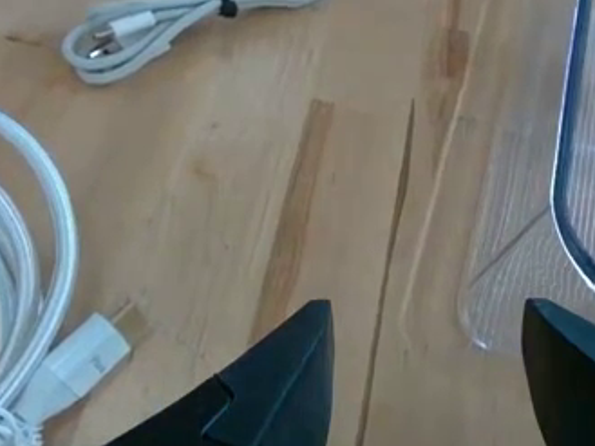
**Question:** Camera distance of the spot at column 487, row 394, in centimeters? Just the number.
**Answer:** 20.9

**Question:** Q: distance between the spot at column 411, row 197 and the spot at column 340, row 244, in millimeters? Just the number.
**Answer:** 38

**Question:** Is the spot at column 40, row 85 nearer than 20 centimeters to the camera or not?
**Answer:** No.

